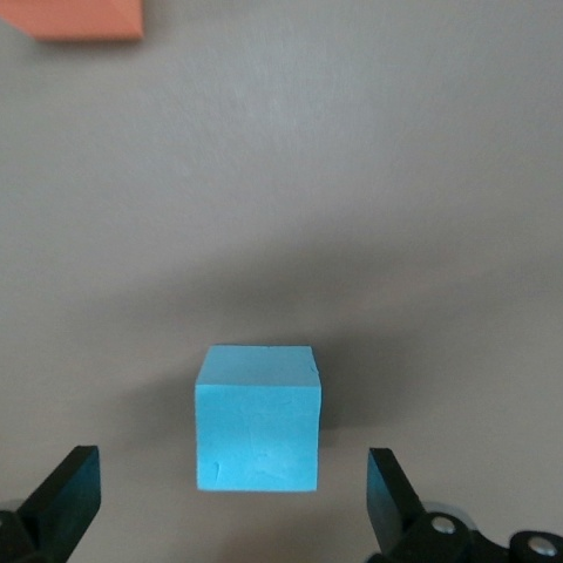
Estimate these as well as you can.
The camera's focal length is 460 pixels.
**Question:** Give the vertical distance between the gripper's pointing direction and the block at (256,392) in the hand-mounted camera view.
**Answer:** up: 9 mm

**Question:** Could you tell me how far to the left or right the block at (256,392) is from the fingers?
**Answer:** right: 7 mm

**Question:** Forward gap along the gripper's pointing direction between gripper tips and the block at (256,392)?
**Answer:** roughly 47 mm

